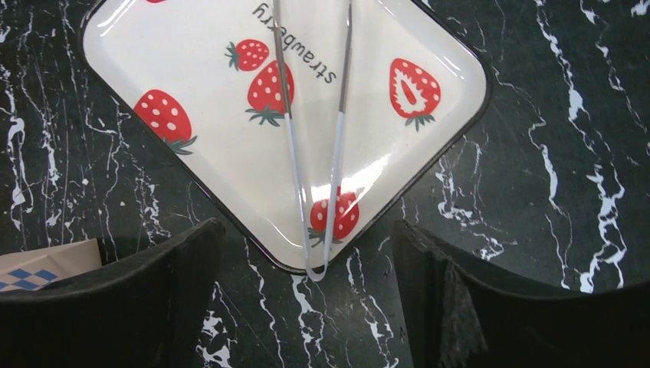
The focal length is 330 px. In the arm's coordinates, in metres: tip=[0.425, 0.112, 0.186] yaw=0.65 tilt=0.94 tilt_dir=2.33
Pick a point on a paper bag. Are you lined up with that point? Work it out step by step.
Paper bag: at (37, 267)
Where the gripper would land if it went straight down: (339, 215)
Offset right in the image ≈ -0.237 m
Offset up in the image ≈ -0.041 m
Image right, in the arm's axes = (cos(yaw), sin(yaw)) = (cos(0.65), sin(0.65)) = (0.796, 0.605)
Image up, in the arm's axes = (-sin(yaw), cos(yaw)) = (-0.605, 0.796)
Move = offset right × image right + offset up × image up = -0.237 × (0.796, 0.605) + (-0.041) × (-0.605, 0.796) = (-0.164, -0.176) m
Target = tip + move = (0.425, 0.112) + (-0.164, -0.176) = (0.261, -0.064) m
Length of the move = √((-0.164)² + (-0.176)²) = 0.241 m
Lined up (within 0.02 m)? 0.241 ≥ 0.02, so no
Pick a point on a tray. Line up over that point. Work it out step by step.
Tray: at (179, 54)
Where the gripper would land if it went straight down: (339, 215)
Offset right in the image ≈ -0.161 m
Offset up in the image ≈ 0.162 m
Image right, in the arm's axes = (cos(yaw), sin(yaw)) = (cos(0.65), sin(0.65)) = (0.796, 0.605)
Image up, in the arm's axes = (-sin(yaw), cos(yaw)) = (-0.605, 0.796)
Move = offset right × image right + offset up × image up = -0.161 × (0.796, 0.605) + 0.162 × (-0.605, 0.796) = (-0.226, 0.032) m
Target = tip + move = (0.425, 0.112) + (-0.226, 0.032) = (0.199, 0.144) m
Length of the move = √((-0.226)² + 0.032²) = 0.228 m
Already lined up (within 0.02 m)? 0.228 ≥ 0.02, so no
